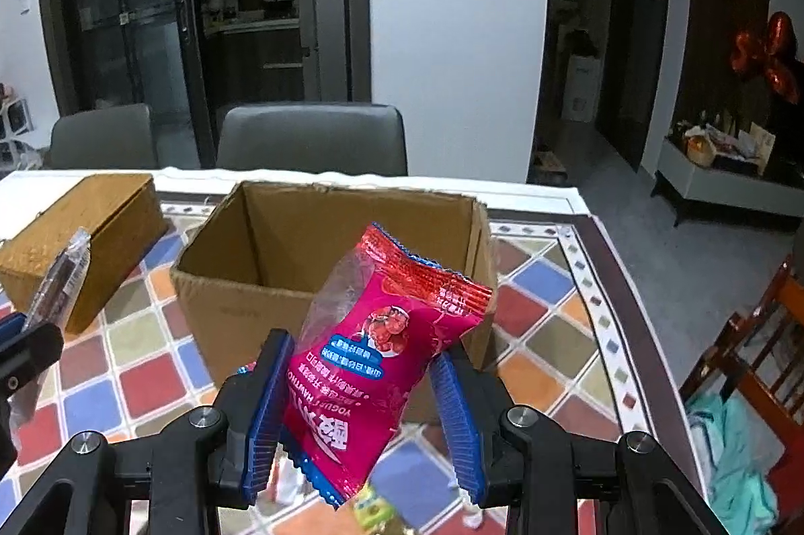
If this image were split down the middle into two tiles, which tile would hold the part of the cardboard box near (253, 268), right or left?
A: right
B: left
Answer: B
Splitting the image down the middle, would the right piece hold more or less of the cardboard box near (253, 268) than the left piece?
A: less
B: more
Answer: A
